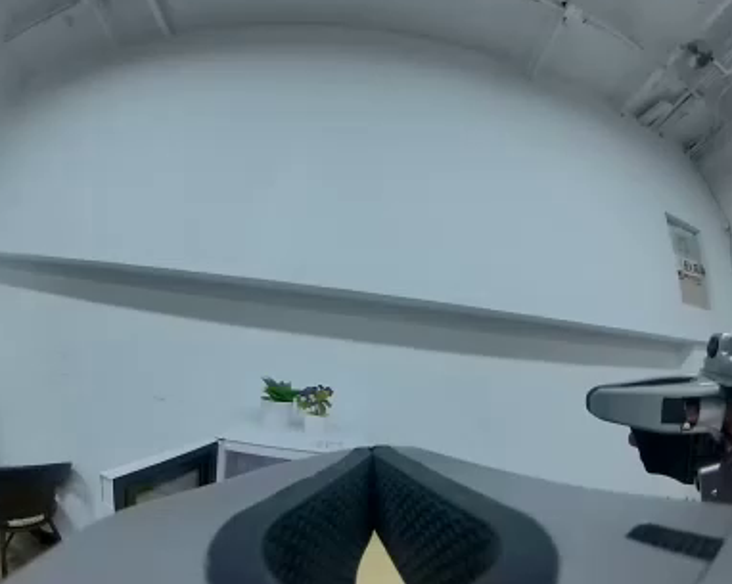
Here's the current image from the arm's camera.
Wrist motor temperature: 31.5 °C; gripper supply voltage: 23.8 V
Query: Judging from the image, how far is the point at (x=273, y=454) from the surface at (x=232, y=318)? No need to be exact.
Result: about 59 centimetres
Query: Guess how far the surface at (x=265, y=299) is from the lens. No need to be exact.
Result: about 112 centimetres
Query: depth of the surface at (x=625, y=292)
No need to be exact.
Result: about 111 centimetres
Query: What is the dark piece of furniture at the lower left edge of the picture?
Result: It appears to be a dark chair.
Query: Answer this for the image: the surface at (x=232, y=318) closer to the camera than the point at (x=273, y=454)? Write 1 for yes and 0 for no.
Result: 0
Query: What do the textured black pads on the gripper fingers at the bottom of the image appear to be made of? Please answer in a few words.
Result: Rubber or a similar soft plastic.
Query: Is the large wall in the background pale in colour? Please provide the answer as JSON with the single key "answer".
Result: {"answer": "yes"}
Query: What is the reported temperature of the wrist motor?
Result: The reported temperature of the wrist motor is 31.5 °C.
